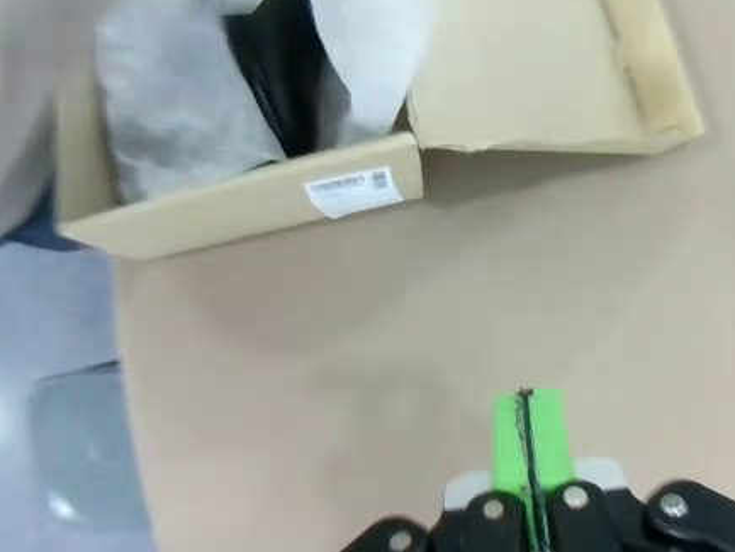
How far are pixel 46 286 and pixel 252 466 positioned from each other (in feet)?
4.180

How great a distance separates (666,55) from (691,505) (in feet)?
1.303

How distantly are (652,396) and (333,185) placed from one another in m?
0.265

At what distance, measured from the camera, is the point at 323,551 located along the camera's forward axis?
16.03 inches

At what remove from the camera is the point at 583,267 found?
1.365 ft

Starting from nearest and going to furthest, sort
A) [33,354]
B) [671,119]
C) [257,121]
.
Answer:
1. [257,121]
2. [671,119]
3. [33,354]

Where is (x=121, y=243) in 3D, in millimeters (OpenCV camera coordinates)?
(-159, -20, 376)

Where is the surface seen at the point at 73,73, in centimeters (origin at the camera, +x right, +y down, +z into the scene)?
(-19.7, -13.1, 36.3)

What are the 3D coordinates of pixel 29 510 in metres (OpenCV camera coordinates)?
(-0.908, 0.608, 1.385)

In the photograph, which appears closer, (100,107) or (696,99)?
(100,107)

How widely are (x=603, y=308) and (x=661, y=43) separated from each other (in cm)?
20.2

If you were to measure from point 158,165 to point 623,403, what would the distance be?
35.1 centimetres

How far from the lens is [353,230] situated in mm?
435

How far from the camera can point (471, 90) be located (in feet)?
1.078

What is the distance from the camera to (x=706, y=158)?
0.417m

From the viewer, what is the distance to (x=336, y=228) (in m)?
0.436

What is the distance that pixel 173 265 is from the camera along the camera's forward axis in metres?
0.445

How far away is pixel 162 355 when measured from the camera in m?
0.437

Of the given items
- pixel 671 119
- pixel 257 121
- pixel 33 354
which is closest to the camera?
pixel 257 121

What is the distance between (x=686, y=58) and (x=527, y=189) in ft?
0.592

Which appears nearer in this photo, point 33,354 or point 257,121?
point 257,121

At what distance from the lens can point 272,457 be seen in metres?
0.420
